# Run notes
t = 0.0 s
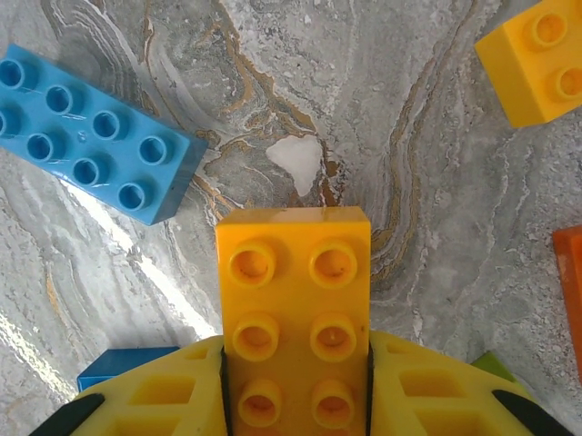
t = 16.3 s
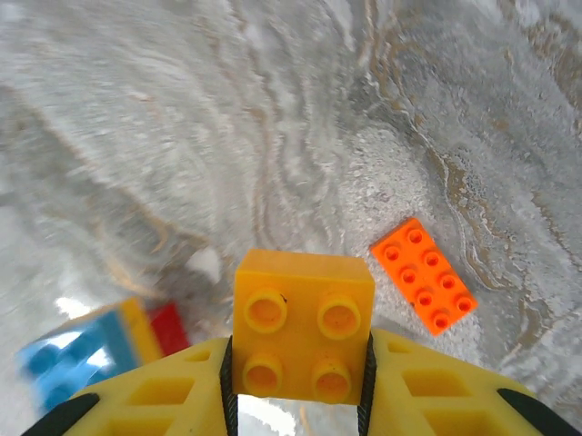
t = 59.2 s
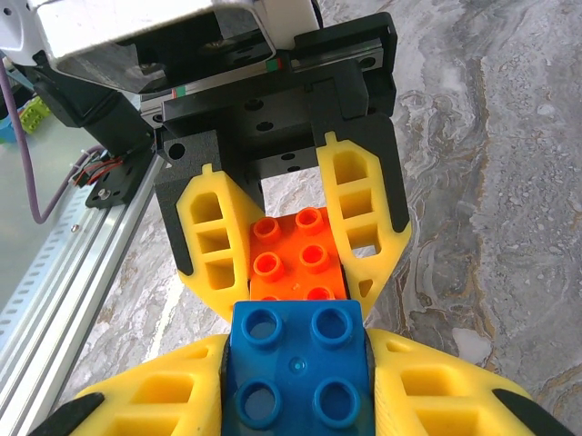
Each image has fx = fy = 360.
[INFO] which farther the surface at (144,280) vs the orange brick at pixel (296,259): The surface at (144,280)
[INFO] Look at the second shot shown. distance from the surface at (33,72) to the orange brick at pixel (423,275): 25.0 cm
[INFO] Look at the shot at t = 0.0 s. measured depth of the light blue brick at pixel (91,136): 11.1 cm
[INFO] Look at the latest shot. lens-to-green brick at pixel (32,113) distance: 71.1 cm
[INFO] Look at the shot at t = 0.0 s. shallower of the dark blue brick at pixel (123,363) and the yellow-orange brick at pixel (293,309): The yellow-orange brick
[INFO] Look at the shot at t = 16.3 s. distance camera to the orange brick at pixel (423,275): 20.0 cm
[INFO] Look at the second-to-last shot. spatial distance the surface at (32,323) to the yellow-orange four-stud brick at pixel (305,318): 20.8 cm
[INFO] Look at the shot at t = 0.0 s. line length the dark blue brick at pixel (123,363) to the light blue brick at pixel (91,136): 8.4 cm
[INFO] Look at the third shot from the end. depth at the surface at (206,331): 14.1 cm
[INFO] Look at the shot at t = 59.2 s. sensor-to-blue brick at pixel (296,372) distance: 7.7 cm
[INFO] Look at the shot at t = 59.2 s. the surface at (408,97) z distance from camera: 31.3 cm
